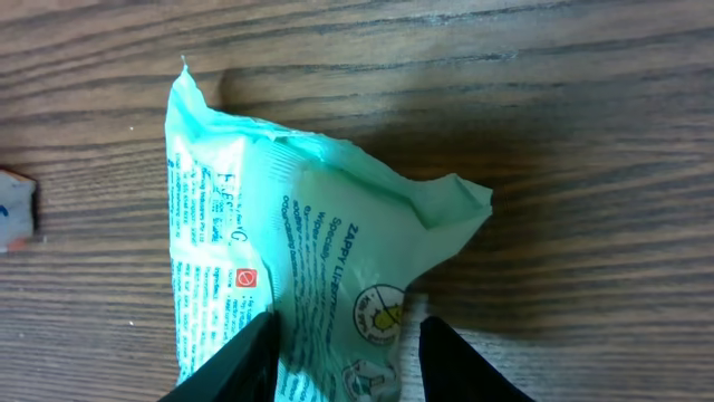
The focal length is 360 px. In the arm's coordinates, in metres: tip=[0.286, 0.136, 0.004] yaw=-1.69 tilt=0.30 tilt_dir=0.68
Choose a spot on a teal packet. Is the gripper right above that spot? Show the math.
Teal packet: pixel (308, 233)
Spot straight below the gripper: (363, 305)
Offset right in the image: about -0.007 m
Offset up in the image: about 0.031 m
Image right, in the arm's axes = (cos(yaw), sin(yaw)) = (cos(-1.69), sin(-1.69)) = (-0.119, -0.993)
Image up, in the arm's axes = (-sin(yaw), cos(yaw)) = (0.993, -0.119)
Move = offset right * image right + offset up * image up = -0.007 * (-0.119, -0.993) + 0.031 * (0.993, -0.119) = (0.032, 0.003) m
Target = tip + move = (0.286, 0.136) + (0.032, 0.003) = (0.318, 0.139) m
Length of the move = sqrt(0.032^2 + 0.003^2) = 0.032 m
Lined up (within 0.02 m)? 0.032 >= 0.02, so no
